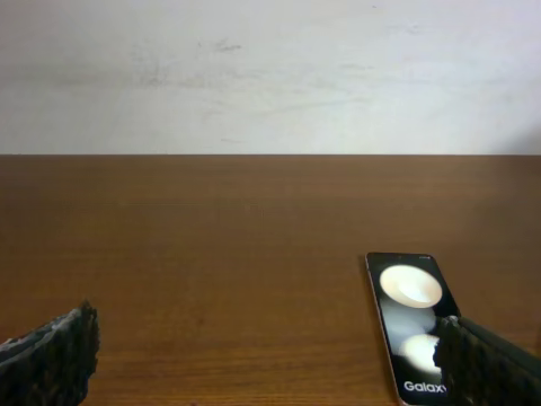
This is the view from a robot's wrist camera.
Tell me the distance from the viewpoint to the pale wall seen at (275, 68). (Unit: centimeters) I'd say 55.2 centimeters.
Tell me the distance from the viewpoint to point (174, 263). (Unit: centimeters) I'd say 38.1 centimeters.
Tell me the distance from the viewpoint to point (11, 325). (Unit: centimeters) I'd say 31.1 centimeters.
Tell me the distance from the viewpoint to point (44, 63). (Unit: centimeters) I'd say 54.3 centimeters.
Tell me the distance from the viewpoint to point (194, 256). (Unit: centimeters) I'd say 39.0 centimeters.
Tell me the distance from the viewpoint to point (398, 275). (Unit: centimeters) I'd say 35.5 centimeters.
